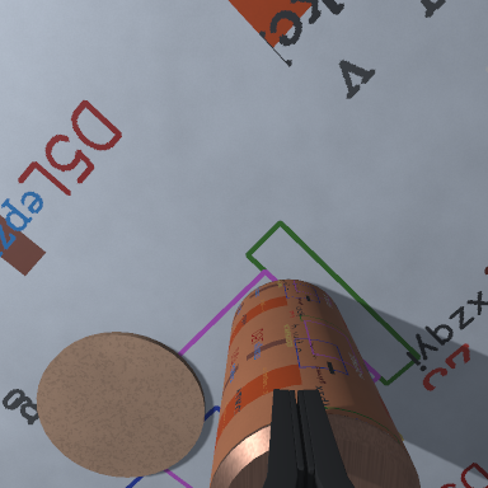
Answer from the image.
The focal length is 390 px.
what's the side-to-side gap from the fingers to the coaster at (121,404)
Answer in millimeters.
97 mm to the left
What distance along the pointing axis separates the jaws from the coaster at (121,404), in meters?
0.12 m
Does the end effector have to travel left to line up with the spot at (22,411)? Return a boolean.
True
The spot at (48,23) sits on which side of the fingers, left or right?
Left
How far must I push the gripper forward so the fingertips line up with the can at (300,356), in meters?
0.04 m
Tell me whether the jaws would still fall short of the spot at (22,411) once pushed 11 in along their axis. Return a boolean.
False
